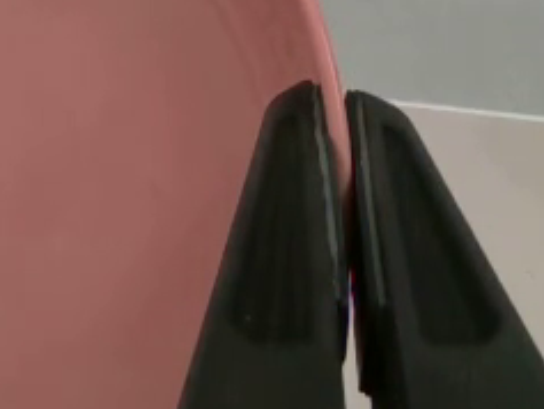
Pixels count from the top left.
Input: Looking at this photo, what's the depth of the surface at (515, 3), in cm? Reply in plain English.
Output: The distance from the camera to the surface at (515, 3) is 62.9 cm.
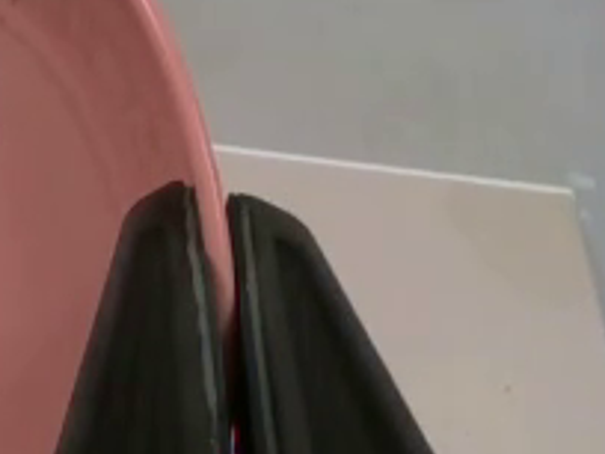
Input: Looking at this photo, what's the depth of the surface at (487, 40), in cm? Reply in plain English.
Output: The distance from the camera to the surface at (487, 40) is 65.2 cm.
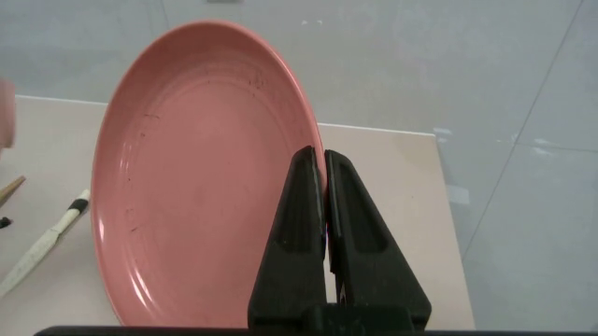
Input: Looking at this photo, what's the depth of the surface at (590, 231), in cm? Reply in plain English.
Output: The distance from the camera to the surface at (590, 231) is 70.9 cm.
